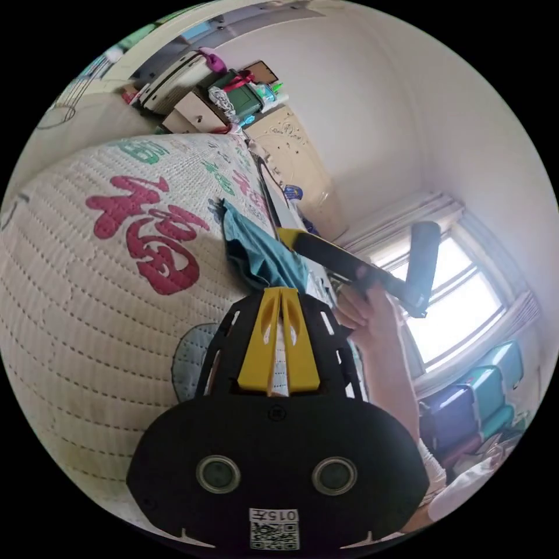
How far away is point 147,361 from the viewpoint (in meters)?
0.082

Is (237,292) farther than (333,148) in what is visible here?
No

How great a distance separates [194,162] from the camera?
272 millimetres

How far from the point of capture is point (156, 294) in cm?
11.3

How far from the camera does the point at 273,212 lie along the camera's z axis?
70.5cm

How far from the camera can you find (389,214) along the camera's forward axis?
2352mm

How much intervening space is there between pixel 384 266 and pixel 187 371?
2941 millimetres

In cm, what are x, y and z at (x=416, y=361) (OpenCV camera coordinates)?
(159.8, 91.9, 142.9)

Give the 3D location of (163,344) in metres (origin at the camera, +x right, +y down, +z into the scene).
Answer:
(-0.091, 0.046, 0.100)

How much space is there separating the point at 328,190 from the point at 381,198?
1.098m

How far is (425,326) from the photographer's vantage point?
5.587 feet

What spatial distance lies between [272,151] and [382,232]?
202.1 cm

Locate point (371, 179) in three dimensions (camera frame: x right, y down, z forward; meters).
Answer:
(1.454, -1.721, 2.121)

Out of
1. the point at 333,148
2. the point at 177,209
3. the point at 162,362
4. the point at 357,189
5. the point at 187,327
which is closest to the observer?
the point at 162,362

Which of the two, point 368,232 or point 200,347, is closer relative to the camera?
point 200,347

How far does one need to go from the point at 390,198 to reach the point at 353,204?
2.633 feet

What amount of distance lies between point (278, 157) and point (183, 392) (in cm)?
234.0

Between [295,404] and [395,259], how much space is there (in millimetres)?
2983

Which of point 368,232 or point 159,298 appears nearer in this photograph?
point 159,298

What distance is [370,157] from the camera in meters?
1.823

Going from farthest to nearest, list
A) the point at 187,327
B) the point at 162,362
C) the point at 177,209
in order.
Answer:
the point at 177,209 > the point at 187,327 > the point at 162,362

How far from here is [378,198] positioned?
7.874 ft

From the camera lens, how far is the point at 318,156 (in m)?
1.809
